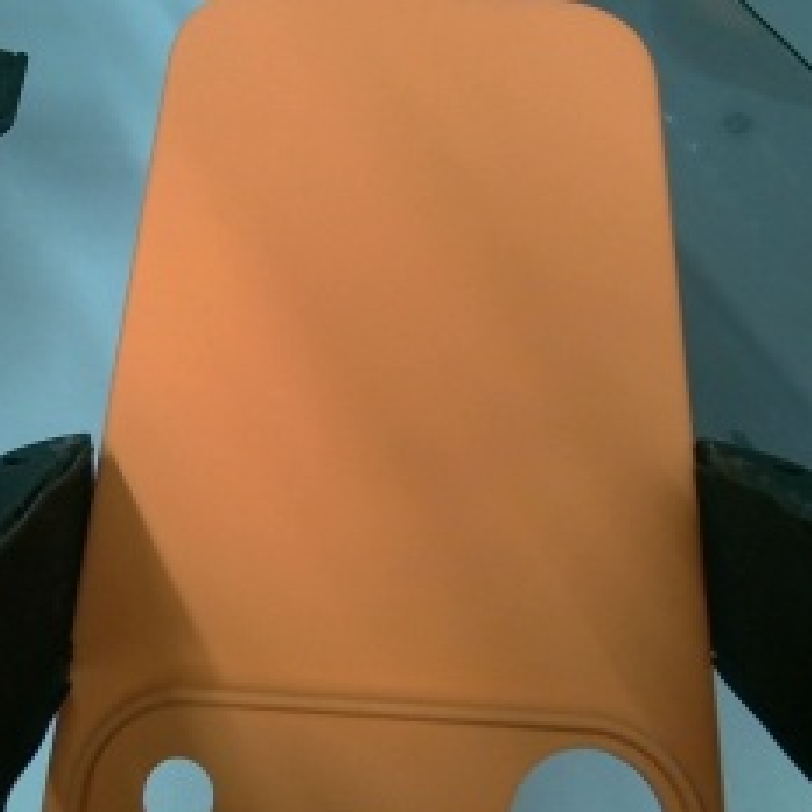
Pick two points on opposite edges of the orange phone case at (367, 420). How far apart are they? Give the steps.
Actual size ≈ 6.4 cm
Edges: (110, 420), (687, 420)
Size in pixels = 687 - 110 = 577 px
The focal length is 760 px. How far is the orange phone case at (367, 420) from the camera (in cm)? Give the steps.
Depth = focal length * actual size / size in pixels = 760 * 6.4 / 577 = 8.4 cm
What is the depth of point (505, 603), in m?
0.077
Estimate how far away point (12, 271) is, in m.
0.209
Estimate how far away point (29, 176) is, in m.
0.219
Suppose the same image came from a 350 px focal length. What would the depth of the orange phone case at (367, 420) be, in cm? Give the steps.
Depth = focal length * actual size / size in pixels = 350 * 6.4 / 577 = 3.9 cm
